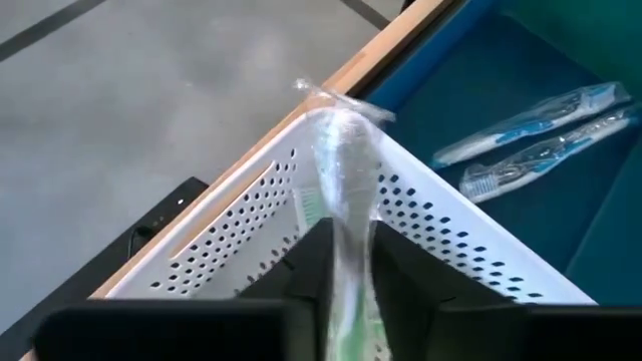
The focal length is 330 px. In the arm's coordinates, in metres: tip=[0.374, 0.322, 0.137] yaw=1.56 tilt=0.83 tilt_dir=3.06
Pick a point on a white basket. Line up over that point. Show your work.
White basket: at (239, 246)
Where the gripper would land: (353, 239)
Gap right in the image ~ -0.054 m
Gap up in the image ~ 0.022 m (as if seen from straight overhead; perspective puts the point's pixel below the landing spot)
Image right, in the arm's axes = (cos(yaw), sin(yaw)) = (cos(1.56), sin(1.56)) = (0.011, 1.000)
Image up, in the arm's axes = (-sin(yaw), cos(yaw)) = (-1.000, 0.011)
Move = gap right * image right + gap up * image up = -0.054 * (0.011, 1.000) + 0.022 * (-1.000, 0.011) = (-0.023, -0.054) m
Target = tip + move = (0.374, 0.322) + (-0.023, -0.054) = (0.351, 0.268) m
Distance to move = sqrt((-0.023)**2 + (-0.054)**2) = 0.059 m
Lined up already (within 0.02 m)? 0.059 >= 0.02, so no
